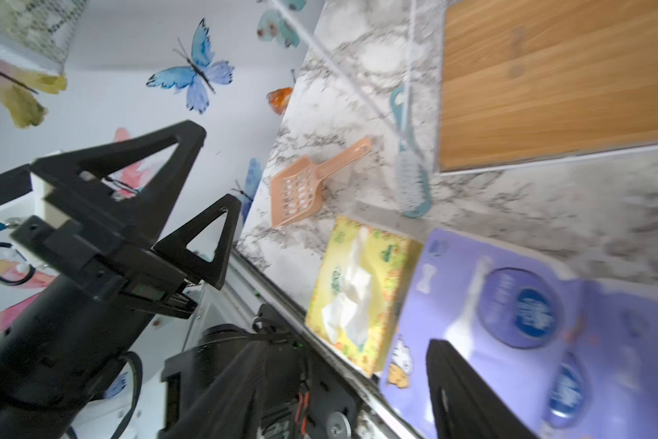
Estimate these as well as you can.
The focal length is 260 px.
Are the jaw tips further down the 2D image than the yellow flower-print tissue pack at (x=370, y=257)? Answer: yes
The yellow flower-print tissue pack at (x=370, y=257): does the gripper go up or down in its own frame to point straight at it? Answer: down
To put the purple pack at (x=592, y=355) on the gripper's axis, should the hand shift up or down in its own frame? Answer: down
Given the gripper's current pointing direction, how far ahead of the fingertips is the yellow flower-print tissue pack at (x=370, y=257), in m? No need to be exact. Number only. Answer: 0.15
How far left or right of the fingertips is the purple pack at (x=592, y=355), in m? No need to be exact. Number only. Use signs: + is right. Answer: +0.15
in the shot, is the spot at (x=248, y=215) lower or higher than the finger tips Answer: higher
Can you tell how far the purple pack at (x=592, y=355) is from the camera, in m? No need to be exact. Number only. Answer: 0.16
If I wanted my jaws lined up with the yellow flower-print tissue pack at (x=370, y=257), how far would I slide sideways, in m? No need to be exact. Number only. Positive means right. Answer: +0.03
